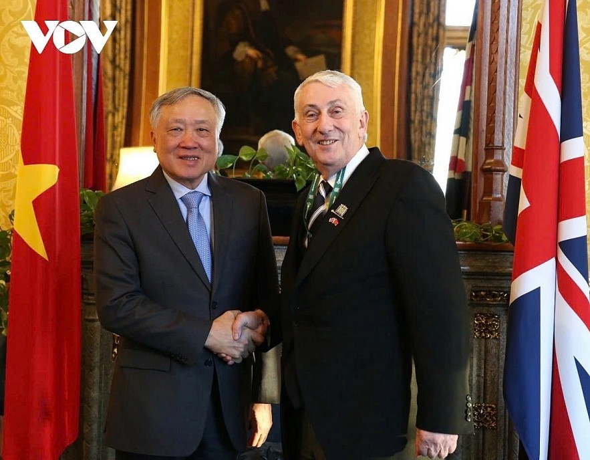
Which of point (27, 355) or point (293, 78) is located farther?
point (293, 78)

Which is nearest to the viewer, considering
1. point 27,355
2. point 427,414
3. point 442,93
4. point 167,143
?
point 427,414

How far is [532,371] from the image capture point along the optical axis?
84.7 inches

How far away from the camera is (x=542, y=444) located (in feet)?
7.07

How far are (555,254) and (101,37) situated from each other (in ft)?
7.90

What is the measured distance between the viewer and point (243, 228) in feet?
6.35

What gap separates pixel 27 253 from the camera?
242 centimetres

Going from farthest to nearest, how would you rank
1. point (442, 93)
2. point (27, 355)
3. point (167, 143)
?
point (442, 93)
point (27, 355)
point (167, 143)

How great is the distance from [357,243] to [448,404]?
476 mm

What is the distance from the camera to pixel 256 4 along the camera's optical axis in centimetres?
330

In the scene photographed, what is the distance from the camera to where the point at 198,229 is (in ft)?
6.23

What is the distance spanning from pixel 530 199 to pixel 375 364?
940mm

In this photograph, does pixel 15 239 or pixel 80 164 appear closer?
pixel 15 239

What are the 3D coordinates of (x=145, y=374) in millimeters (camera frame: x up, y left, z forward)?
(-421, 434, 1780)

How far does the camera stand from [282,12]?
3.29 m

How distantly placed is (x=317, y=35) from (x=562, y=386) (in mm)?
2137

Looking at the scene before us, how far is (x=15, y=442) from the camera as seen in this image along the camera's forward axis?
244 centimetres

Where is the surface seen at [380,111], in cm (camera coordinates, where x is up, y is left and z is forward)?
(61, -44, 316)

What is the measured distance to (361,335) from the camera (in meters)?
1.66

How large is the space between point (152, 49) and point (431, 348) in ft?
7.85

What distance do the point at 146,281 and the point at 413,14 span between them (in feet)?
7.01

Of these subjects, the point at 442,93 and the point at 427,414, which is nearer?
the point at 427,414

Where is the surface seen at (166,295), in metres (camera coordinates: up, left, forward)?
(-0.19, 0.38, 1.80)
